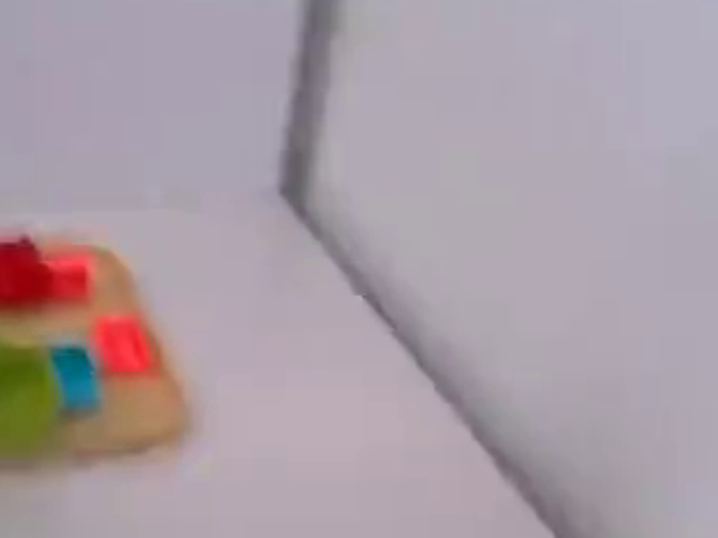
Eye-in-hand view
In terms of distance to the camera, which is greater: the spot at pixel column 24, row 372 or the spot at pixel column 26, row 278? Tell me briefly. Answer: The spot at pixel column 26, row 278 is farther.
what depth is the spot at pixel column 689, row 502 at
Tell me briefly. Answer: It's 476mm away.
in the picture how much farther away the spot at pixel column 384, row 289 is than the spot at pixel column 70, row 271
Tell me briefly. Answer: Approximately 125mm.
Compute the depth of the spot at pixel column 631, row 319 in camera coordinates. Tell me briefly. Answer: Roughly 518mm from the viewpoint.
What's the distance to the spot at pixel column 356, row 95 from the camera position? Tell me briefly. Answer: That's 833mm.
